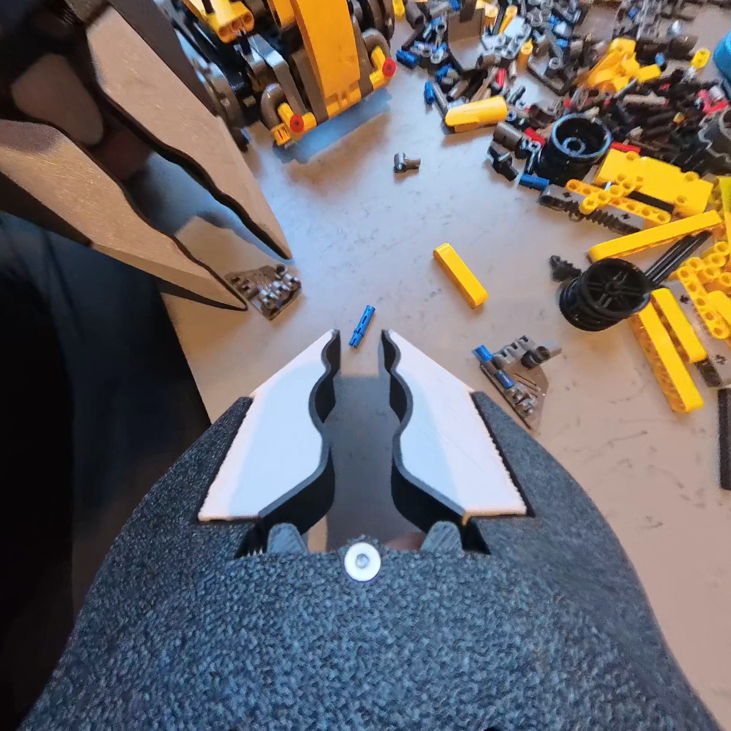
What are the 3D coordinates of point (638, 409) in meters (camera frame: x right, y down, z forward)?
(0.132, 0.021, 0.148)

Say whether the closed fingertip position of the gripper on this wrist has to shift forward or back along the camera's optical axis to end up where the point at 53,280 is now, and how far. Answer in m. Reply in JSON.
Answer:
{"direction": "forward", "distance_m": 0.099}

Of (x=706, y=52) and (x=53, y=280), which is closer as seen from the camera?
(x=706, y=52)

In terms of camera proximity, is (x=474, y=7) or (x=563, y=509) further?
(x=474, y=7)

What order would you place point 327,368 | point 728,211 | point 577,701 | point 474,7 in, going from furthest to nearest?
point 474,7, point 728,211, point 327,368, point 577,701

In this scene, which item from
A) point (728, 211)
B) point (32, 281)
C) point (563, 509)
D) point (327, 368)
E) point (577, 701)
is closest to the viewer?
point (577, 701)

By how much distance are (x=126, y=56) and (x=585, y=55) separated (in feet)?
0.843

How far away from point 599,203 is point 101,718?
0.790ft

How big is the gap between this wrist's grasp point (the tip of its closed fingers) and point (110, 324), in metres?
0.231

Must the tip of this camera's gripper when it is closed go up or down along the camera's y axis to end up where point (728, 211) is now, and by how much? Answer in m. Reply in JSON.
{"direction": "up", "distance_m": 0.068}

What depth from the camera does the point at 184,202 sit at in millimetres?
190

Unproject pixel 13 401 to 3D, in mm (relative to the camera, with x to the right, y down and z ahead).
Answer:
(-243, 25, 212)

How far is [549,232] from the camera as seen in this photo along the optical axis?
0.175m

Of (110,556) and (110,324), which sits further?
(110,324)

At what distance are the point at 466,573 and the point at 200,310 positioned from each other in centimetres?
17.5

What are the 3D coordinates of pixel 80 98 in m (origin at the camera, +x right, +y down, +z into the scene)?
(-0.119, -0.112, 0.128)

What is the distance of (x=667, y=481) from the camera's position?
14.0cm

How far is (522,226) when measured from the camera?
17.6 centimetres

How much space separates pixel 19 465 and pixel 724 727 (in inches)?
14.96

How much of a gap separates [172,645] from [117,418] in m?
0.256

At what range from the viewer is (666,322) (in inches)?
6.00

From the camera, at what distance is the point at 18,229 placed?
0.848ft

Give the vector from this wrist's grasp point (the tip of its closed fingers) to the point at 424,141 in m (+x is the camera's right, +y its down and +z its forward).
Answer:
(0.038, -0.128, 0.042)

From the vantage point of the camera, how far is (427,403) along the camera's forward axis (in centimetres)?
9.3

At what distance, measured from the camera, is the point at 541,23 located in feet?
0.671

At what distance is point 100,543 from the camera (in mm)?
211

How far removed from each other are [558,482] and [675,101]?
0.264m
